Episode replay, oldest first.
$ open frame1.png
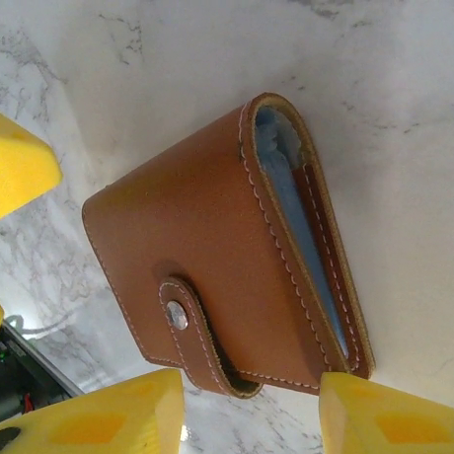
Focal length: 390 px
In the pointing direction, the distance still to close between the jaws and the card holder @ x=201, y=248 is 1 inch.
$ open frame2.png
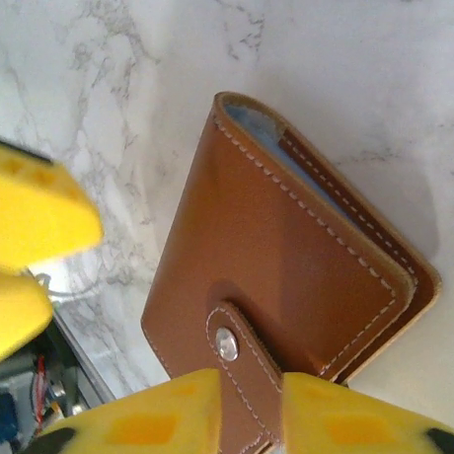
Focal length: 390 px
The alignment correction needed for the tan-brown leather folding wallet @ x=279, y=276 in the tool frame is 0 inches right and 1 inch up.
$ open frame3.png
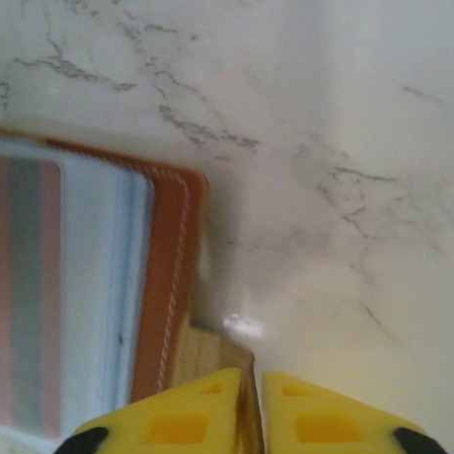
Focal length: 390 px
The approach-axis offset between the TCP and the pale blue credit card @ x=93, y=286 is 1 inch.
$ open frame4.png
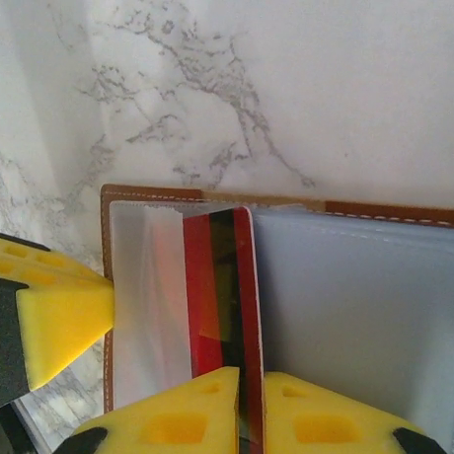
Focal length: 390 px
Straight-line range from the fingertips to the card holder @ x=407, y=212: 2 inches.
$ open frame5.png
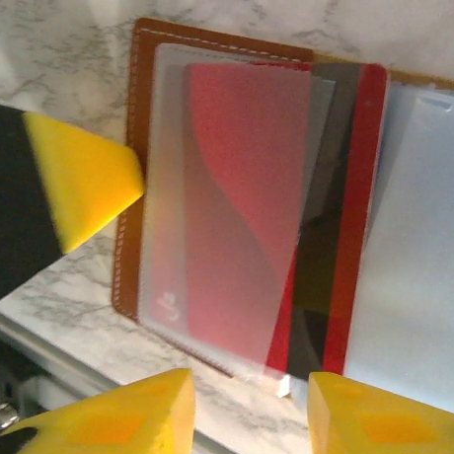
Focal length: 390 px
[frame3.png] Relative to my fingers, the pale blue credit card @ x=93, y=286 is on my left.
